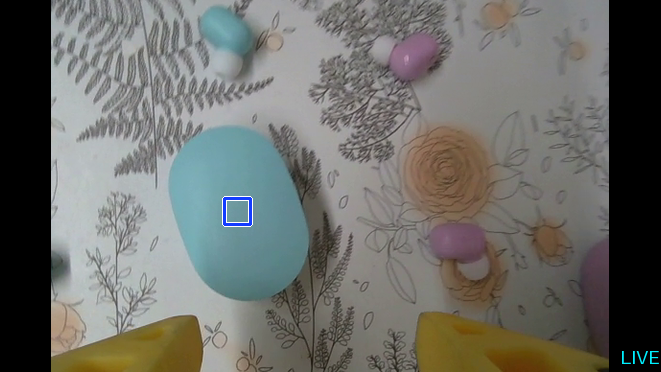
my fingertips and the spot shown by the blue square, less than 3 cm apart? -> No.
